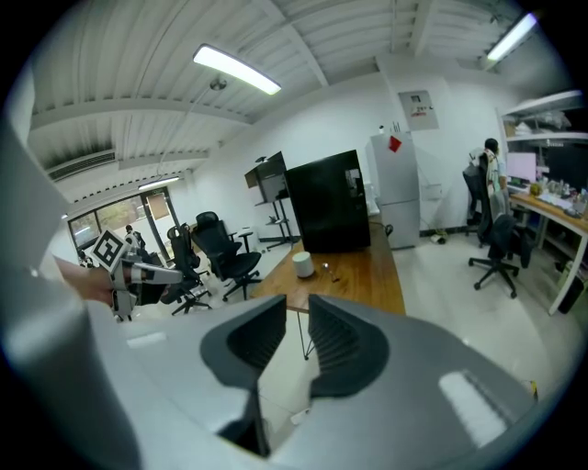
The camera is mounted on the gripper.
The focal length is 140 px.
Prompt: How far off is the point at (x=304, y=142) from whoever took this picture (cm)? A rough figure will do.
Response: 214 cm

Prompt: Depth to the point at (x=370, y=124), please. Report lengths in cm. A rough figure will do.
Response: 158 cm

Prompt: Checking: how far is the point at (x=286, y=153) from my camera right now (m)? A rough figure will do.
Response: 2.37 m

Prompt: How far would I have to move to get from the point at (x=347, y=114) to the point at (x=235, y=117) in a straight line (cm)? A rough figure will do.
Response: 201 cm

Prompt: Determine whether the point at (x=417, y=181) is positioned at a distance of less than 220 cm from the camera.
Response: yes

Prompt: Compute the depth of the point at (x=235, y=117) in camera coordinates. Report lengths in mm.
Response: 2055 mm

